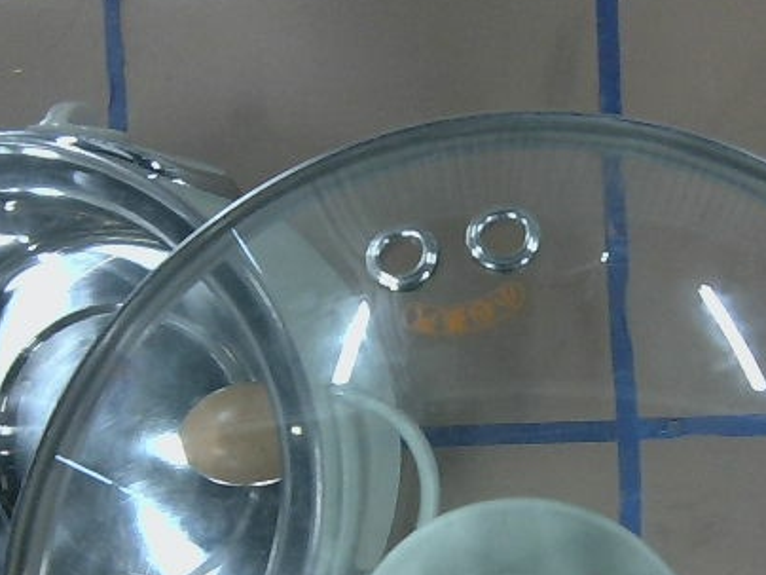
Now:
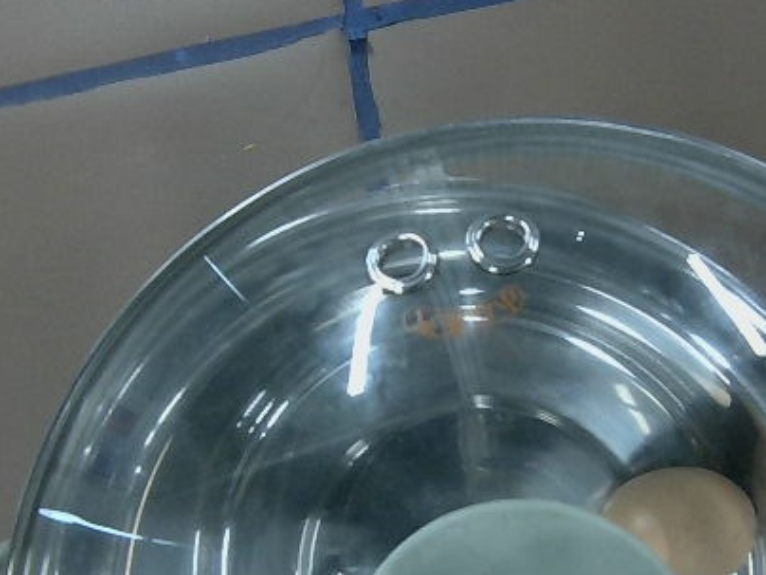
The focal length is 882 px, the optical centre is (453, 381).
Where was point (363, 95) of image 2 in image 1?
[113, 36]
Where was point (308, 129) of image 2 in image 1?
[65, 61]
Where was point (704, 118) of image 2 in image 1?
[392, 87]
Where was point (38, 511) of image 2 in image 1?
out of view
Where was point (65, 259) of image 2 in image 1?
out of view
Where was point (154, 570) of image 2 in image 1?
out of view
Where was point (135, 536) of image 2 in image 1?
out of view
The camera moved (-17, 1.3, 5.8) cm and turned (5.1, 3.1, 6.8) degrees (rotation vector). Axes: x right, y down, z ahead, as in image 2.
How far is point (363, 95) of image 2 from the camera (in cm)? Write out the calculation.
Match in image 1: (113, 36)
Lens distortion: small
Corrected for the turn = (113, 36) rotated by (-5.1, -3.1, -6.8) degrees = (34, 161)
Parallax in x = 34 − 363 = -329 px
Pixels from centre = 34 − 453 = -419 px
Depth = (focal length × move right − pixels from centre × move ahead) ÷ parallax = (882 × (-17) − (-419) × 5.8) ÷ (-329) = (-14994 − (-2430.2)) ÷ (-329) = -12563.8 ÷ (-329) = 38.2 cm
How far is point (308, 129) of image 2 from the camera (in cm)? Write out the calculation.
Match in image 1: (65, 61)
Lens distortion: small
Corrected for the turn = (65, 61) rotated by (-5.1, -3.1, -6.8) degrees = (-13, 190)
Parallax in x = -13 − 308 = -321 px
Pixels from centre = -13 − 453 = -466 px
Depth = (focal length × move right − pixels from centre × move ahead) ÷ parallax = (882 × (-17) − (-466) × 5.8) ÷ (-321) = (-14994 − (-2702.8)) ÷ (-321) = -12291.2 ÷ (-321) = 38.3 cm
